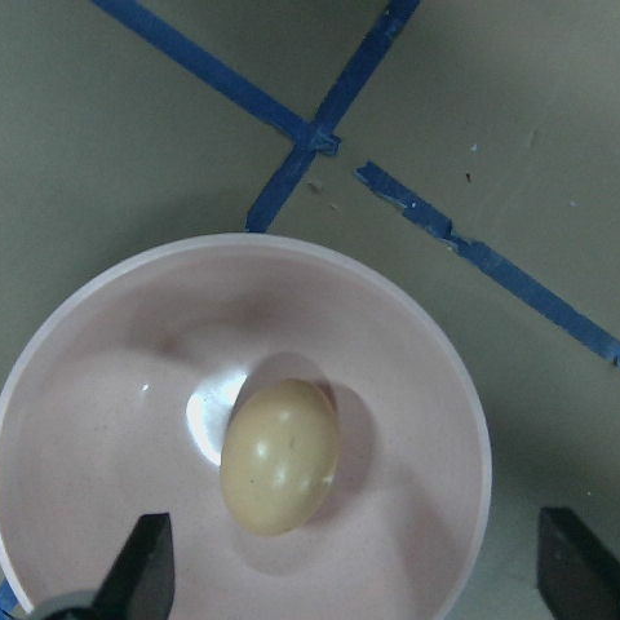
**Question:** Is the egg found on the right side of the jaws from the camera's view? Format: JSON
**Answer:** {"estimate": false}

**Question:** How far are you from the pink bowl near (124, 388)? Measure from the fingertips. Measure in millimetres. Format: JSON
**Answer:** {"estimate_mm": 97}

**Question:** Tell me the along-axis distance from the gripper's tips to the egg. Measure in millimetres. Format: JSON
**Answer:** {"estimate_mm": 42}

